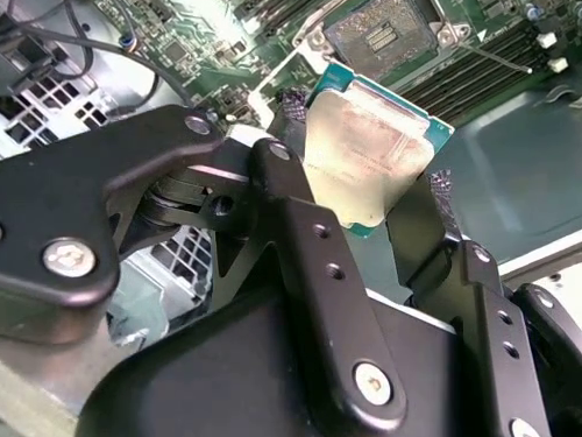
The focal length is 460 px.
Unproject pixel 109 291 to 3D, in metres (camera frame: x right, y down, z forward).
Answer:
(-0.024, 0.010, 0.065)

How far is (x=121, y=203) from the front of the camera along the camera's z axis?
8.5 centimetres

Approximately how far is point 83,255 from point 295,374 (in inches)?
1.33

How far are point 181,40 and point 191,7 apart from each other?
0.02 m

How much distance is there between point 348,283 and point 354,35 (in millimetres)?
257

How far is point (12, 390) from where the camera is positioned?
2.43 inches

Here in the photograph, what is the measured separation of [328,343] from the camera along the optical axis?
0.214 ft

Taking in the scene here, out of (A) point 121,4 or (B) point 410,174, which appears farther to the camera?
(A) point 121,4

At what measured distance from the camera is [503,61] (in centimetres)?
29.7

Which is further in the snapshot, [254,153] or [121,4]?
[121,4]

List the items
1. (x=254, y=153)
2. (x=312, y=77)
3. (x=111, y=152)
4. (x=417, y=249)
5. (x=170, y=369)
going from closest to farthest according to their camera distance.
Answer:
(x=170, y=369) → (x=111, y=152) → (x=254, y=153) → (x=417, y=249) → (x=312, y=77)

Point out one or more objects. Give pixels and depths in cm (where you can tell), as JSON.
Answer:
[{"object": "thin wire lever", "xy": [509, 64]}, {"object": "chip", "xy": [364, 154], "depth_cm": 14.3}]

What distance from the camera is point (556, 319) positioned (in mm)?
103

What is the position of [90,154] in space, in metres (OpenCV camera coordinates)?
(-0.035, -0.011, 0.082)

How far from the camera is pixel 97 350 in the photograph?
6.7cm

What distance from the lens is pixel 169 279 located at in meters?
0.34

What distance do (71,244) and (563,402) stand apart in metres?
0.10

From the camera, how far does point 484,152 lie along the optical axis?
0.988ft
